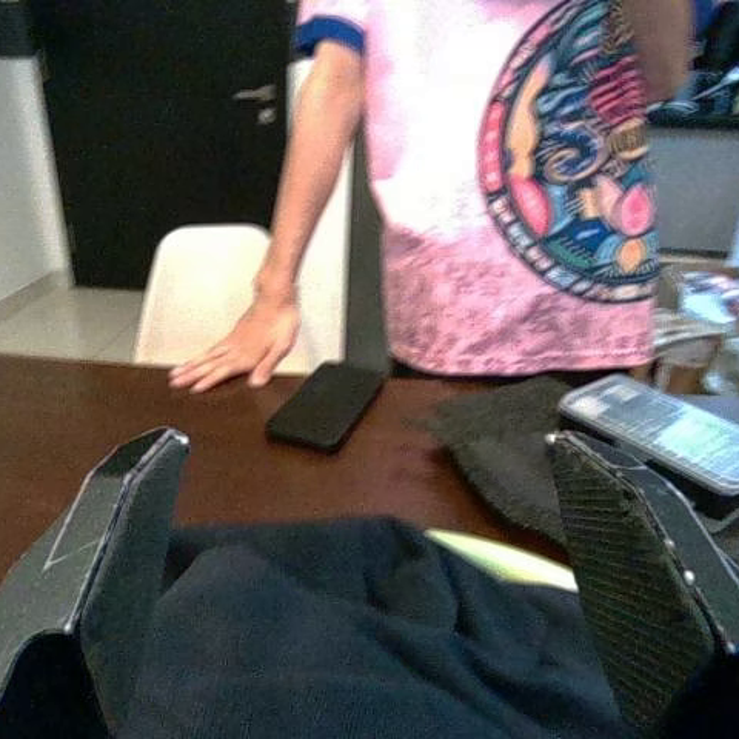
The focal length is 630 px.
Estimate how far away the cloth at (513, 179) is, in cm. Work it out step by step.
Physical size ≈ 32.1 cm
Edges: (373, 191), (647, 168)
Size in pixels = √((647 - 373)² + (191 - 168)²) = 275 px
Distance from the camera = focal length · physical size / size in pixels = 630 · 32.1 / 275 = 73.5 cm
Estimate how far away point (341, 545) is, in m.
0.29
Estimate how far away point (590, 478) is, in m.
0.10
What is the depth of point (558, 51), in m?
0.69
